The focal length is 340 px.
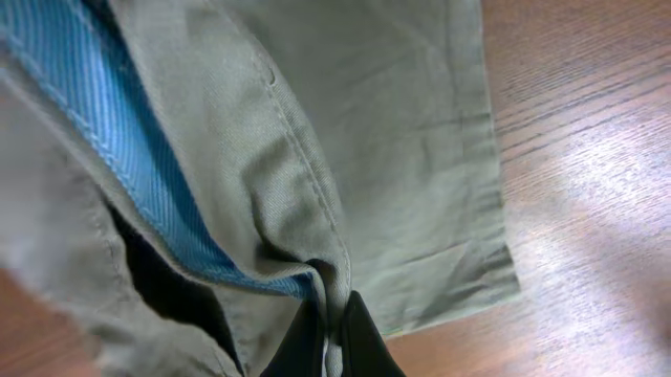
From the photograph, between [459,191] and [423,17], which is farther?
[459,191]

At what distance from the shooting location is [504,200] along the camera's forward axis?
0.828 ft

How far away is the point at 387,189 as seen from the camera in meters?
0.244

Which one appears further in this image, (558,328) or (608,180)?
(558,328)

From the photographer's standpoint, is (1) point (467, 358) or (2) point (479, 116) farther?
(1) point (467, 358)

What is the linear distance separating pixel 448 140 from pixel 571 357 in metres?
0.236

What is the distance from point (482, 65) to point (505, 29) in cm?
2.5

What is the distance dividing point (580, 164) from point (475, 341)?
0.165 meters

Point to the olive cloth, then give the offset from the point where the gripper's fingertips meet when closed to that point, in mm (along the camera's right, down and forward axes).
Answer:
(346, 125), offset (8, -77, 134)

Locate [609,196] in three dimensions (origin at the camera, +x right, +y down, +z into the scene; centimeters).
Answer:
(20.8, 0.5, 25.7)

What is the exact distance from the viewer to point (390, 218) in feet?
0.821

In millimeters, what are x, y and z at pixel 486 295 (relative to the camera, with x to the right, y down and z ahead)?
(122, 87, 276)

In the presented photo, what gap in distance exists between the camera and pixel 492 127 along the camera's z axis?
236 mm

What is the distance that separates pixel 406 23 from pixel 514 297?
0.229 metres

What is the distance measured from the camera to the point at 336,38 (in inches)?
8.38

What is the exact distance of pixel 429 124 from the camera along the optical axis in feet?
0.763

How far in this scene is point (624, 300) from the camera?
28.6 cm

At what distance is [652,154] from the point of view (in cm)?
24.9
